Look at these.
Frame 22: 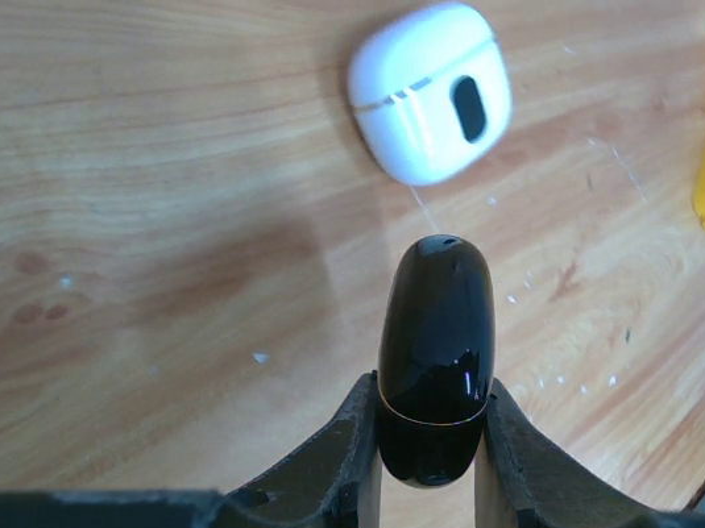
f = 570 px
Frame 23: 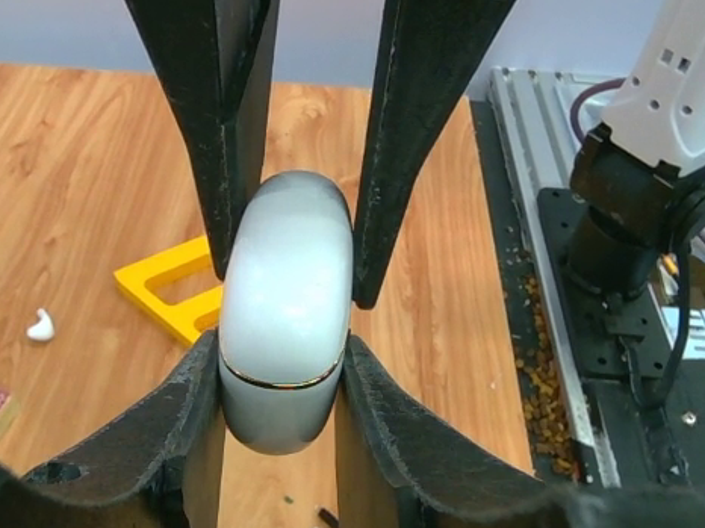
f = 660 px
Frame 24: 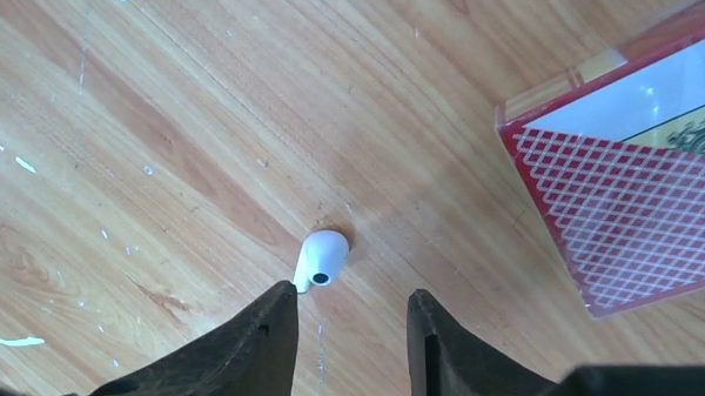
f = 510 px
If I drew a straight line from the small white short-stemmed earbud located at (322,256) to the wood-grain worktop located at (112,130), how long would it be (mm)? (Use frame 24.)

87

